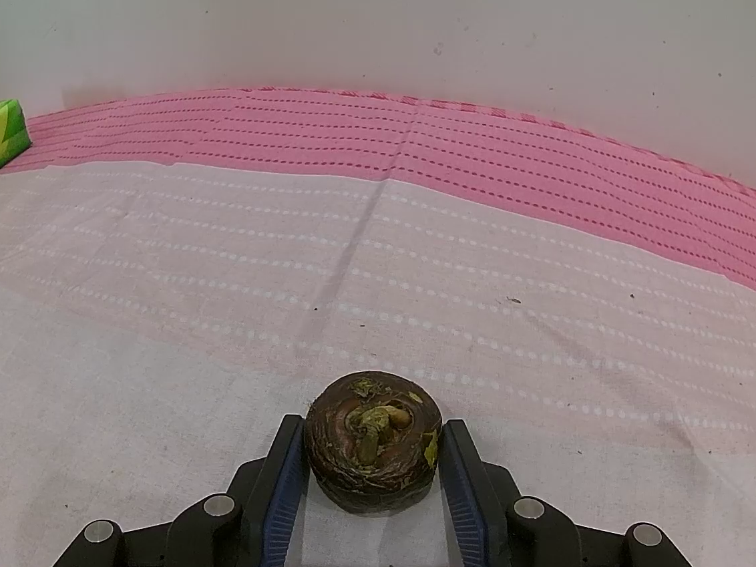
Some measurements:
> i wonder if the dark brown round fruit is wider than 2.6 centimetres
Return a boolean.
true
